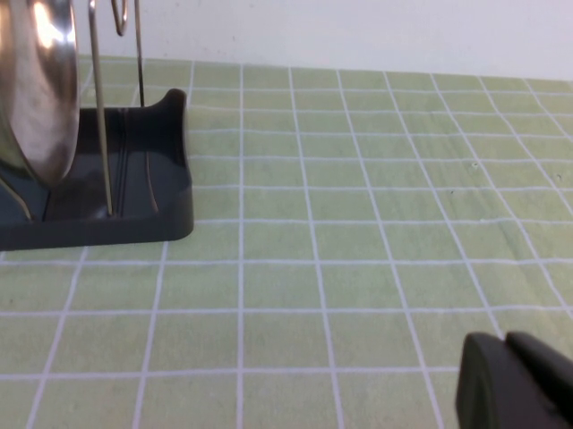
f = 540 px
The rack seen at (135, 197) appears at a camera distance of 39.3 centimetres.
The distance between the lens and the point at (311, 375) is 29.9 centimetres.
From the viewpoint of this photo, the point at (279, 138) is 47.4 centimetres away.
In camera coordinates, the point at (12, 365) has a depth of 29.0 centimetres.
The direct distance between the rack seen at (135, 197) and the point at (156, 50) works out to 23.4 centimetres.
